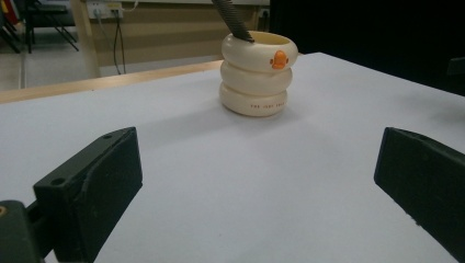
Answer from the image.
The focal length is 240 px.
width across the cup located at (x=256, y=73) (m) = 0.097
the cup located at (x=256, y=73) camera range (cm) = 30.4
